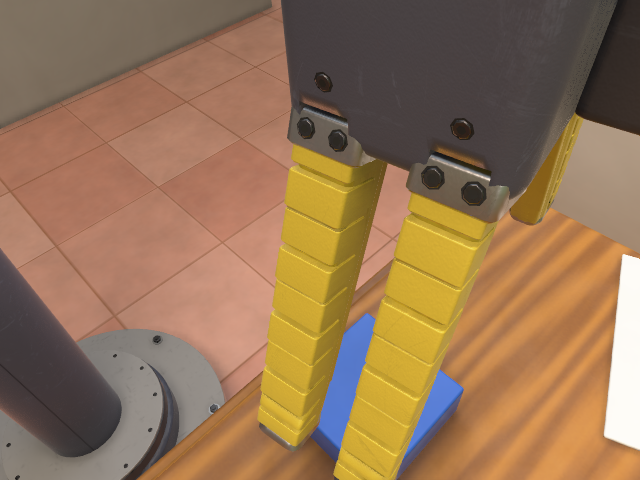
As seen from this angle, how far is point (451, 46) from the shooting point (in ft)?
0.252

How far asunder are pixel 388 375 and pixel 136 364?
1076mm

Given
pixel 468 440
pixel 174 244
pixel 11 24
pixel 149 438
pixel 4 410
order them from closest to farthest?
1. pixel 468 440
2. pixel 4 410
3. pixel 149 438
4. pixel 174 244
5. pixel 11 24

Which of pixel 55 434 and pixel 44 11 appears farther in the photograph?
pixel 44 11

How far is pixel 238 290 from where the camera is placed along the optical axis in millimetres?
1380

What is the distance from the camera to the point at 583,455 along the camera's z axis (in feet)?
1.122

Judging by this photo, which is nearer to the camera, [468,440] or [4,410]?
[468,440]

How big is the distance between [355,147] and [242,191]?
1.575 m

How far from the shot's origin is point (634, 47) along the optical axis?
89 mm

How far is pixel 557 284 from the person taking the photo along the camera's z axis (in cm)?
43.7

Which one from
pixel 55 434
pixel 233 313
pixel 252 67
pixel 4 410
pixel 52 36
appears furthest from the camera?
pixel 252 67

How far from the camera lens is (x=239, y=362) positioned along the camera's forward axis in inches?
48.57

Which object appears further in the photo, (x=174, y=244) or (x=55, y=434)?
(x=174, y=244)

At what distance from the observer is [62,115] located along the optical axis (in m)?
1.998

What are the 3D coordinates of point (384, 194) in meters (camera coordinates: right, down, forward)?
(0.207, -0.146, 1.608)

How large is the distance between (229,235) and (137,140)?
0.639 metres

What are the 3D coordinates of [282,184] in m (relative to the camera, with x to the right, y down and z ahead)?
(-0.125, -0.184, 1.663)

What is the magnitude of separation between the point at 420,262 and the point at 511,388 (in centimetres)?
31.7

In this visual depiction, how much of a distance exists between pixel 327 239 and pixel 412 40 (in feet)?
0.166

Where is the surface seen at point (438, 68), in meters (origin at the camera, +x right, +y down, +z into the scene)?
(0.019, -0.028, 0.080)

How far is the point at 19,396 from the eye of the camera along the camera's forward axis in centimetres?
77.0

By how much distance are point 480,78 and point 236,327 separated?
1273 millimetres

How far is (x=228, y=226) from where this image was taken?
1545 mm
